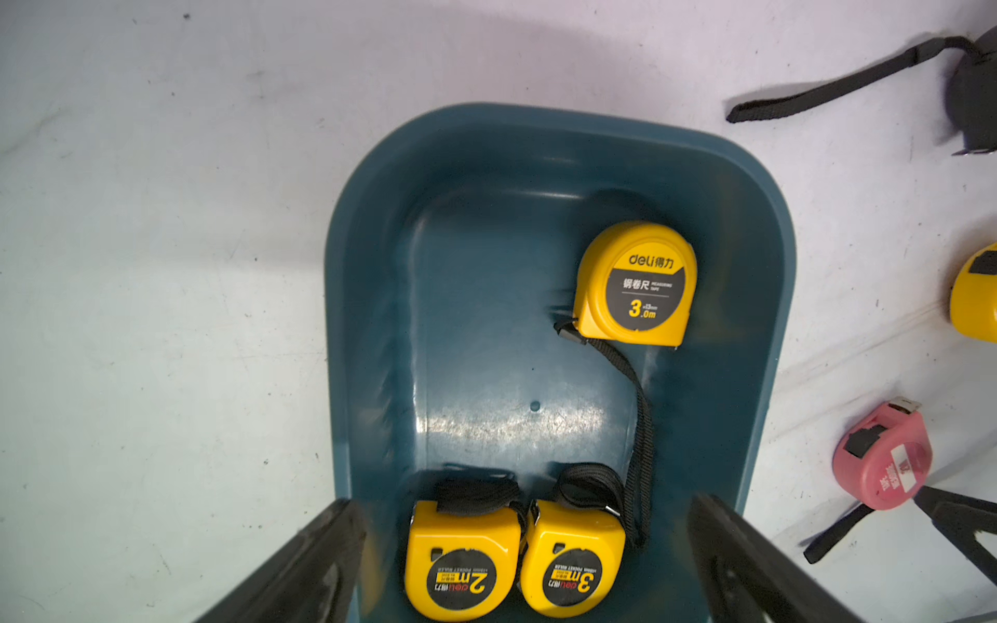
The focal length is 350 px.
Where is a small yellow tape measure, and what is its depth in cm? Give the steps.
Pixel: (638, 262)
Opposite edges: (578, 274), (694, 290)
Size in the image = sqrt((694 - 578)^2 + (290 - 274)^2) = 117 px
Physical size: about 5.5 cm
Distance = focal length * physical size / size in the image = 350 * 5.5 / 117 = 16.5 cm
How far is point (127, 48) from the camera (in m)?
0.129
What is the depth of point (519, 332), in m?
0.182
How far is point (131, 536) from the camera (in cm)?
17.2
